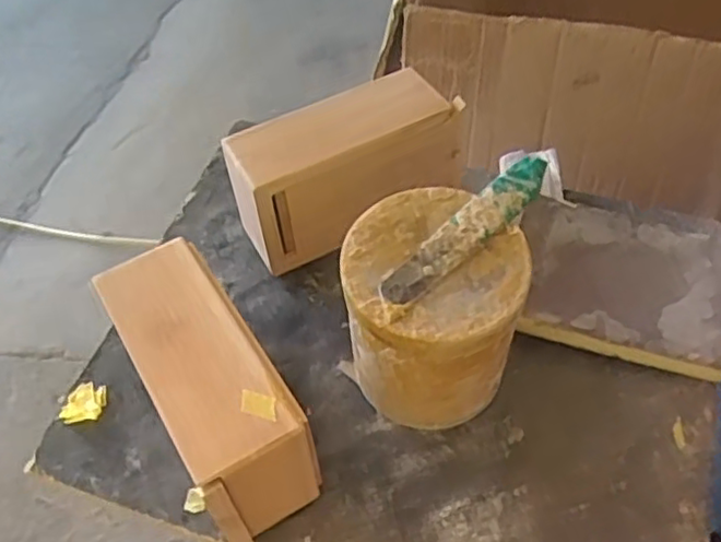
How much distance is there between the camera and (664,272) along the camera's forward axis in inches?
15.76

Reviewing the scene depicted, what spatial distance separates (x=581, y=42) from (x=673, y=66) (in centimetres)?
7.3

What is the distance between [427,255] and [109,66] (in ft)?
3.003

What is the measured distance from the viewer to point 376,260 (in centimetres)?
32.1

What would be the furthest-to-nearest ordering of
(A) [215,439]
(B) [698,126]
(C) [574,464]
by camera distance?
1. (B) [698,126]
2. (C) [574,464]
3. (A) [215,439]

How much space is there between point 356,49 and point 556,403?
826 millimetres

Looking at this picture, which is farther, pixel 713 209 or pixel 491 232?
pixel 713 209

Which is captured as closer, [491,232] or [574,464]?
[491,232]

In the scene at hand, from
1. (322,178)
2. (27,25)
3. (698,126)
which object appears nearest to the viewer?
(322,178)

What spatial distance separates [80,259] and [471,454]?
2.308ft

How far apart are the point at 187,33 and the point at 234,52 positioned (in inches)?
3.22

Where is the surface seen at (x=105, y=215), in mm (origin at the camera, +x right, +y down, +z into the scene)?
(-350, -76, 975)

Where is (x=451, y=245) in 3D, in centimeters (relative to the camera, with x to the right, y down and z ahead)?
(4.1, -1.1, 31.5)

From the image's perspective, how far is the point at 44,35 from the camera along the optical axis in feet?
3.382

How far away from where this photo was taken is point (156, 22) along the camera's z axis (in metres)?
1.136

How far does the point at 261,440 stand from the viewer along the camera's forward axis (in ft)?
0.931

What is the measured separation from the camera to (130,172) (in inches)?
39.58

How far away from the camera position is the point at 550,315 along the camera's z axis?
38.2cm

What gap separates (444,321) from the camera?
299 mm

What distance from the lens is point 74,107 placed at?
103.8cm

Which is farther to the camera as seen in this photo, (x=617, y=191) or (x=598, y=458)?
(x=617, y=191)

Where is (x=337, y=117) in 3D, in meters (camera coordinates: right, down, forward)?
(-0.013, -0.087, 0.403)

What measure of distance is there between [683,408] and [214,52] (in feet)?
2.980
